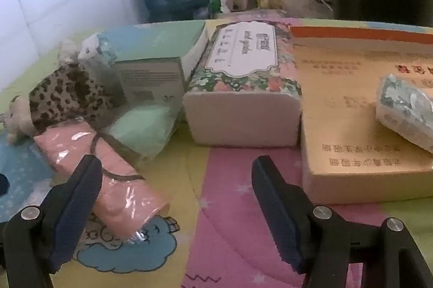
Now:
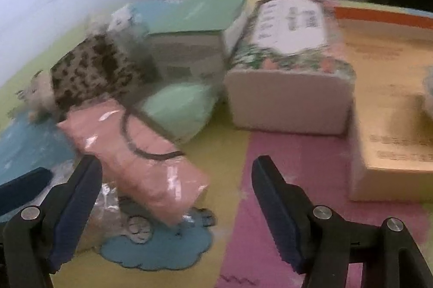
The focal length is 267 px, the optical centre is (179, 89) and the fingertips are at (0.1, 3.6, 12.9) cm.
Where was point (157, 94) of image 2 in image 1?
[124, 117]
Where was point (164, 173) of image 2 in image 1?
[123, 192]
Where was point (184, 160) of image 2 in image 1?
[141, 183]
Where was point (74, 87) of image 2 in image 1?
[50, 110]
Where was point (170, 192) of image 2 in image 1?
[127, 209]
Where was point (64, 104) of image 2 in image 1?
[40, 126]
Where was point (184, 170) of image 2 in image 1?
[139, 192]
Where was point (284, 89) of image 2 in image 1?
[236, 108]
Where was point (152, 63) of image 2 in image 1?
[119, 88]
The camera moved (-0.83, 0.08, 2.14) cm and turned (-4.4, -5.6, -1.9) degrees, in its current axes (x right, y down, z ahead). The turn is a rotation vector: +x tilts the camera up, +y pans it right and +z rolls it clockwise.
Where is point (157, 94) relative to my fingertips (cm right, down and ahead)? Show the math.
In image 1: (124, 117)
Lens distortion: small
With the camera's turn undone = (124, 117) rotated by (4.4, 5.6, 1.9) degrees = (150, 95)
Parallax in x = 150 - 157 = -7 px, too small to triangulate
Depth by eye: about 19.0 cm
Right of the camera = (x - centre x) * depth / focal length = (157 - 179) * 19.0 / 267 = -1.6 cm
Down from the camera = (y - centre y) * depth / focal length = (94 - 89) * 19.0 / 267 = 0.4 cm
From the fingertips = (right, down, depth) - fingertips = (-1.6, 0.4, 19.0) - (0.1, 3.6, 12.9) = (-1.7, -3.2, 6.1) cm
Between the fingers? no
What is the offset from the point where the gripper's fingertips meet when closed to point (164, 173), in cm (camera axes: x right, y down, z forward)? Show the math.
In image 1: (123, 192)
Lens distortion: too large to triangulate
Depth by eye: about 14.0 cm
Right of the camera: about -0.8 cm
Down from the camera: about 4.6 cm
From the fingertips = (right, down, depth) - fingertips = (-0.8, 4.6, 14.0) - (0.1, 3.6, 12.9) = (-0.9, 1.0, 1.1) cm
Between the fingers? maybe
